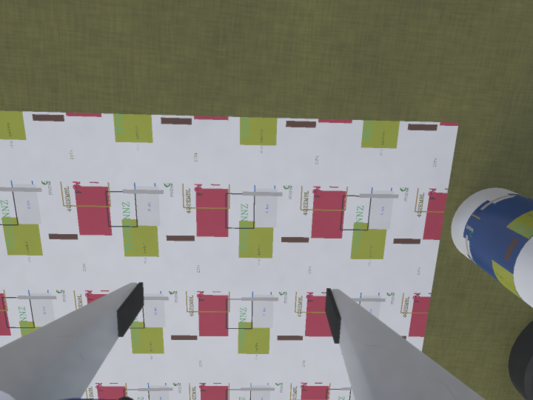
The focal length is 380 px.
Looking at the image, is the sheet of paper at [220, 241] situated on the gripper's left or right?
Left.
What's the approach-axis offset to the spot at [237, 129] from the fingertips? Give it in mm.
Approximately 70 mm.
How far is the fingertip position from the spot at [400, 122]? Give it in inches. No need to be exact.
Approximately 6 in.
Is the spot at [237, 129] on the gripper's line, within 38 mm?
No.
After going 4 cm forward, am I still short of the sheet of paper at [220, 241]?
Yes.
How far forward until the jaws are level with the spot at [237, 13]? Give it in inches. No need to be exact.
Approximately 3 in.
